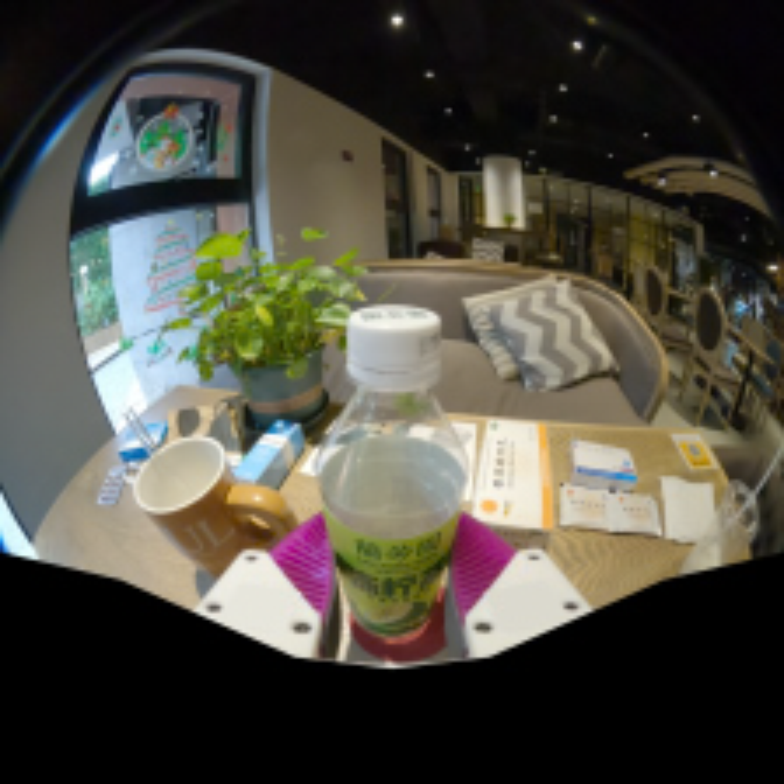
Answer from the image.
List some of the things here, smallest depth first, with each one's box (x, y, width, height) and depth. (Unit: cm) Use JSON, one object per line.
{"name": "orange mug", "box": [133, 438, 165, 140], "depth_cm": 22.2}
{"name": "white orange box", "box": [472, 420, 81, 130], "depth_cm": 26.1}
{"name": "blue and white box", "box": [570, 441, 67, 49], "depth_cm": 30.5}
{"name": "potted green plant", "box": [161, 231, 207, 196], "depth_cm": 32.9}
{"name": "blue and white box", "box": [234, 420, 70, 70], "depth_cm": 35.3}
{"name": "gray chevron pillow", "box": [490, 280, 130, 112], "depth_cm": 93.9}
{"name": "gray sofa", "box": [326, 259, 342, 168], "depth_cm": 100.6}
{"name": "gray chevron pillow", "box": [472, 238, 32, 24], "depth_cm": 332.5}
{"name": "white cylindrical lamp", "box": [483, 154, 45, 77], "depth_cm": 365.0}

